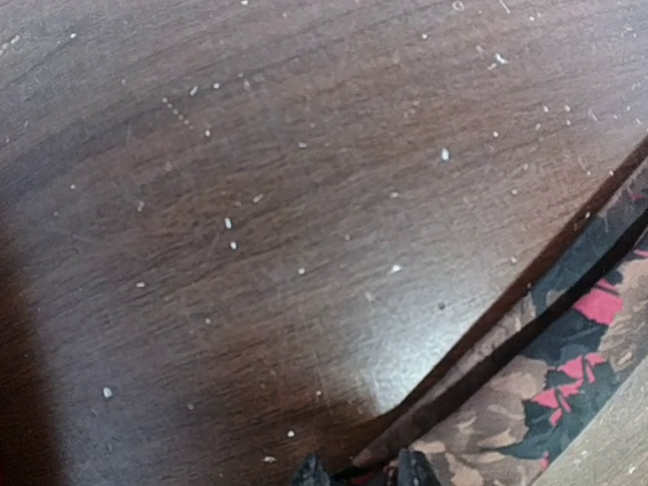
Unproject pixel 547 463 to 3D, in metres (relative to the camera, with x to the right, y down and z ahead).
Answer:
(0.071, 0.071, 0.107)

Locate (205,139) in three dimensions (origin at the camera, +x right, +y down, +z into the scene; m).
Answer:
(-0.032, -0.027, 0.105)

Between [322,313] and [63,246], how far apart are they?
0.244ft

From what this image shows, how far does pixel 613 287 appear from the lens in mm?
110

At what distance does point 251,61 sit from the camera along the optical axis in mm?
107

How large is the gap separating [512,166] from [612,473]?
120mm

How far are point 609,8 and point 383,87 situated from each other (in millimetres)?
108

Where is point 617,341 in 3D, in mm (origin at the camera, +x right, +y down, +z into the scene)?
(95, 32, 109)

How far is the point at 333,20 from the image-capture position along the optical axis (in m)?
0.11

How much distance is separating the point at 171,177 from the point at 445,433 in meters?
0.10

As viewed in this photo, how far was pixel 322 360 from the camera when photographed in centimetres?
10.6

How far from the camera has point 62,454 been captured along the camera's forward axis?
98mm

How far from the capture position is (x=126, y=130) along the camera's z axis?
104 millimetres

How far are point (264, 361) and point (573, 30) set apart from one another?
0.15 m

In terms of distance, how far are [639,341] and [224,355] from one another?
13.4cm

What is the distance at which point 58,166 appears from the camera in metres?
0.10

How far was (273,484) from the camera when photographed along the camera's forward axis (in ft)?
0.34

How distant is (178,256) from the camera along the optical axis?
10.4 cm
